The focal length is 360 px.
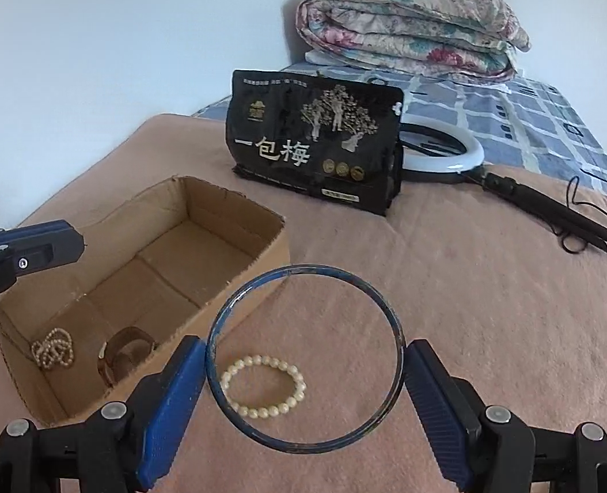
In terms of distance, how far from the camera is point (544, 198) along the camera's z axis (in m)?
0.397

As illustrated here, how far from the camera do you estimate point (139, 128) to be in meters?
0.638

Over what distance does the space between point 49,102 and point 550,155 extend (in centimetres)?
93.8

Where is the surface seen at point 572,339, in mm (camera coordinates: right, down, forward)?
(260, 89, 261)

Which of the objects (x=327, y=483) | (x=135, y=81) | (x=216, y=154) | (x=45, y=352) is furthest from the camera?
(x=135, y=81)

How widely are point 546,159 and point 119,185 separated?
771 mm

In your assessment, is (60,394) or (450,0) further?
(450,0)

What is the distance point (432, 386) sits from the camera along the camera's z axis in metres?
0.084

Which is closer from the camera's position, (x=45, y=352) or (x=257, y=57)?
(x=45, y=352)

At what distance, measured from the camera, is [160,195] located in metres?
0.370

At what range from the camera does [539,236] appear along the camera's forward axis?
1.243ft

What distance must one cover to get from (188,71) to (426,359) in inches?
32.69

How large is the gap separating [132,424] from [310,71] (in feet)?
3.731

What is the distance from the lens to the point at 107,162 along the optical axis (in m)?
0.563

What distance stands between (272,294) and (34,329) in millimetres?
253

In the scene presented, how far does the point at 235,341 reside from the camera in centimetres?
28.8

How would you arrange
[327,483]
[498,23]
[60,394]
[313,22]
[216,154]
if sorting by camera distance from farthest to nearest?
1. [313,22]
2. [498,23]
3. [216,154]
4. [60,394]
5. [327,483]

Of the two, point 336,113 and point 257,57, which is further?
point 257,57

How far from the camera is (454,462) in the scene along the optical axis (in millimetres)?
64

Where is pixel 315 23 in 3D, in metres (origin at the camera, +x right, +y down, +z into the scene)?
(0.041, -0.724, 0.991)

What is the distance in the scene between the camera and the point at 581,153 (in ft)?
2.017

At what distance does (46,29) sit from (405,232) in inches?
24.73

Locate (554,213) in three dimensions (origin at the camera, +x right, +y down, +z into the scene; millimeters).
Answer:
(336, -44, 387)
